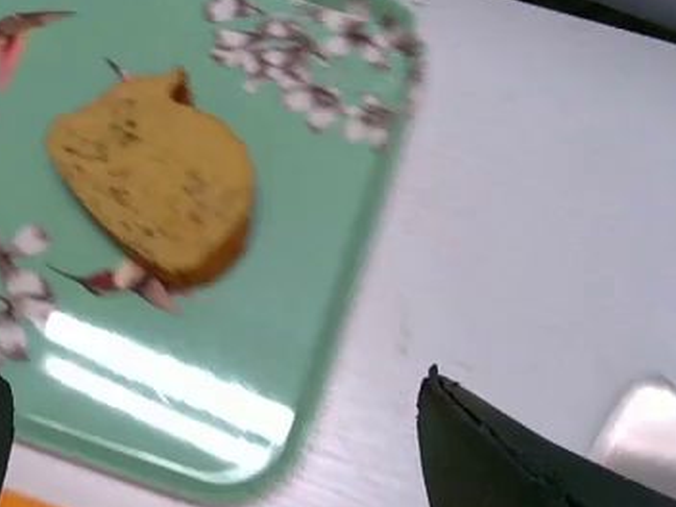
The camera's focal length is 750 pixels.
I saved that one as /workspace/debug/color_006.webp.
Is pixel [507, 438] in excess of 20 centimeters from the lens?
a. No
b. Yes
a
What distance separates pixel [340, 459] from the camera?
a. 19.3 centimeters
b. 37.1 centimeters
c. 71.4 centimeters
b
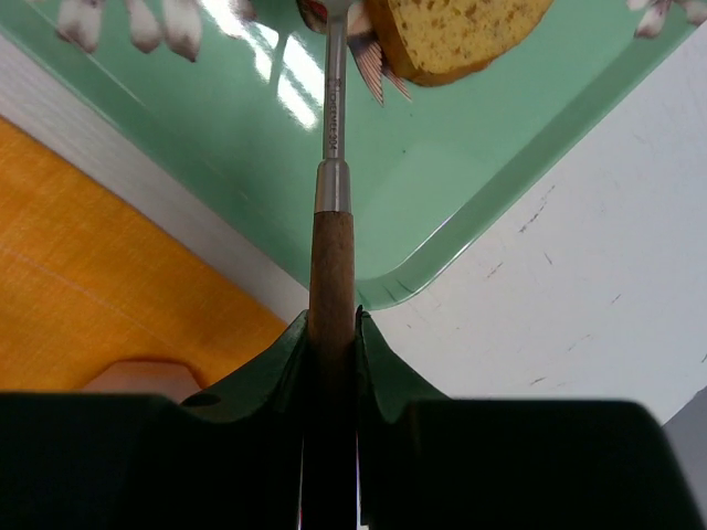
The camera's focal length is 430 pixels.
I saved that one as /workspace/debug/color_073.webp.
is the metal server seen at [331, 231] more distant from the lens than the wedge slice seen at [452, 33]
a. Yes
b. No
b
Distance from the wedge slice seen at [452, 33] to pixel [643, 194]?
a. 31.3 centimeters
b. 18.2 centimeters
b
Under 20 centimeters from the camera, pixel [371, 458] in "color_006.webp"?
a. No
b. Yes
a
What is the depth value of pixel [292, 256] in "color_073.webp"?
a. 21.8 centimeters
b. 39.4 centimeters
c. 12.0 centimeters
a
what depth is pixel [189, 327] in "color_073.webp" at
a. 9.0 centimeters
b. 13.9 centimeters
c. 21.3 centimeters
c
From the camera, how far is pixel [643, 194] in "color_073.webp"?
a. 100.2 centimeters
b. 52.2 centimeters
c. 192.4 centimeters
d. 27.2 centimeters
d
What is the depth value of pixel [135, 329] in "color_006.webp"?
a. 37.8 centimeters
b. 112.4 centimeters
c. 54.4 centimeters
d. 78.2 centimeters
a
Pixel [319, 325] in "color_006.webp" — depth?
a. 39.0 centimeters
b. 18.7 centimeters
a
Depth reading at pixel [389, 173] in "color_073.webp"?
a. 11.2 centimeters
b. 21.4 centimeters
b
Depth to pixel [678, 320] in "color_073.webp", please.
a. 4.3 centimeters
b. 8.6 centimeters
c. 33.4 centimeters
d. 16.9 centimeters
c
